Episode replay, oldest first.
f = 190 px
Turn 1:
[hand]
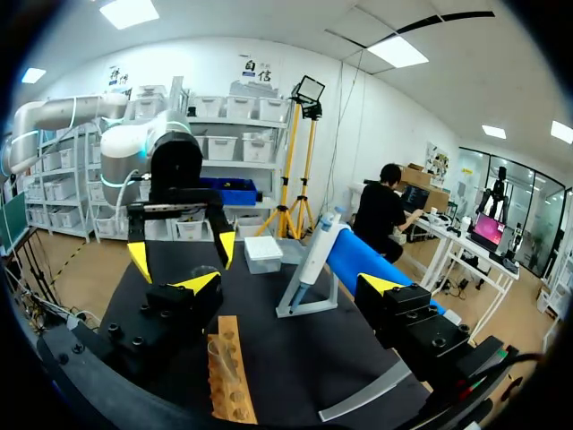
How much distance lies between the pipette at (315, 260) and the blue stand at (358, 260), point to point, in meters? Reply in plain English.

~0.08 m

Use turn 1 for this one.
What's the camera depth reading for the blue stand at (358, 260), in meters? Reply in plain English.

I'd estimate 0.25 m.

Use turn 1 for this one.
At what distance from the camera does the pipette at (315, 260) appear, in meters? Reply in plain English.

That's 0.31 m.

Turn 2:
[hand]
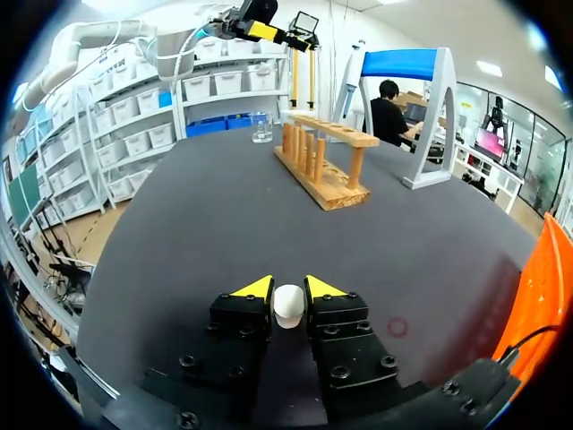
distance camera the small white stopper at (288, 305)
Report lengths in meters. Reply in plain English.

I'd estimate 0.09 m.

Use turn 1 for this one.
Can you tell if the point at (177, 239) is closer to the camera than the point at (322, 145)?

Yep.

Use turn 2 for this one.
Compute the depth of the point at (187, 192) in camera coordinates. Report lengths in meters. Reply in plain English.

The camera is 0.27 m from the point at (187, 192).

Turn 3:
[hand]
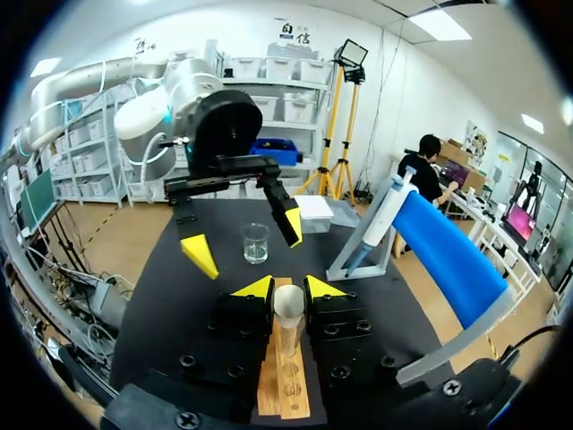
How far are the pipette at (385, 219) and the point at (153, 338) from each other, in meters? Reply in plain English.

Close to 0.48 m.

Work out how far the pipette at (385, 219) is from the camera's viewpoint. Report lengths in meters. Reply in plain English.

Depth: 0.27 m.

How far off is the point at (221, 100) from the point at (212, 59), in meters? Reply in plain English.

Roughly 1.80 m.

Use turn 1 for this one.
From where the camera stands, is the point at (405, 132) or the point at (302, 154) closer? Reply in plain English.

The point at (302, 154) is closer.

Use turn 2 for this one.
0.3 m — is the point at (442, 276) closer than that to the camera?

Yep.

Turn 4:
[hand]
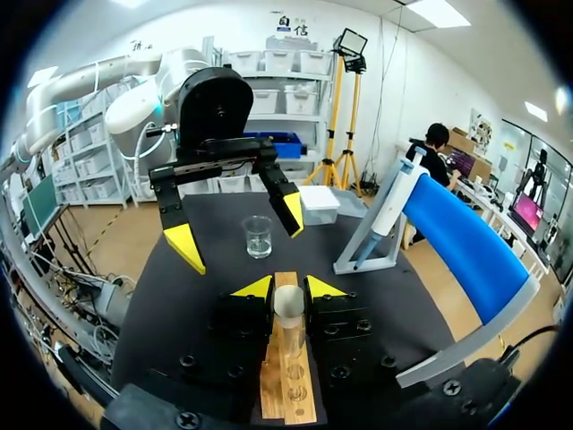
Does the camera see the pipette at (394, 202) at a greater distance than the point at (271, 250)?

Nope.

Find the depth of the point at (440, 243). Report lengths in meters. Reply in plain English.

It's about 0.17 m away.

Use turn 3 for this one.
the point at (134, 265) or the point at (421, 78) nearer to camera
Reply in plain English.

It looks like the point at (134, 265) is nearer.

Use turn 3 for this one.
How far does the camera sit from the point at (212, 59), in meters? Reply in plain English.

The depth is 1.21 m.

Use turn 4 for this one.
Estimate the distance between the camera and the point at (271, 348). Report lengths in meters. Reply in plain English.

Somewhere near 0.24 m.

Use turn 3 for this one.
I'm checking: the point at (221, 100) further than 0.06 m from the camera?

Yep.

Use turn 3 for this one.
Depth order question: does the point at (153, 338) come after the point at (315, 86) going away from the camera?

Nope.

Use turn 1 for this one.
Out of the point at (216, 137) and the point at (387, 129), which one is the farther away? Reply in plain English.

The point at (387, 129), by depth.

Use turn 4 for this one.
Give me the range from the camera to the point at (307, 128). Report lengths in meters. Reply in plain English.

2.17 m or so.

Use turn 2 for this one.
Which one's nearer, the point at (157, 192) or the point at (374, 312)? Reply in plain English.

The closer one is the point at (374, 312).

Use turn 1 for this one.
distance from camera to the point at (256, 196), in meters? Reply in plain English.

Somewhere near 1.97 m.

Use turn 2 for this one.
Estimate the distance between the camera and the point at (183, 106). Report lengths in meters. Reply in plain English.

I'd say 1.43 m.

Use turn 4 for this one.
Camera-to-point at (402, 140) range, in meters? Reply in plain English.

Approximately 2.32 m.

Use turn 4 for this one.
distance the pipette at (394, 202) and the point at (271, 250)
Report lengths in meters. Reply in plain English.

The distance is about 0.31 m.

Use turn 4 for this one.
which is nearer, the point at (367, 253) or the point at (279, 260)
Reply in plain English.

The point at (367, 253) is in front.

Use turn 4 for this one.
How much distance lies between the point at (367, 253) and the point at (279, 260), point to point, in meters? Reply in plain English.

It comes to 0.21 m.

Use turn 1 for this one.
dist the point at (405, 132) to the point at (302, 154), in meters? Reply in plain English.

I'd say 2.15 m.

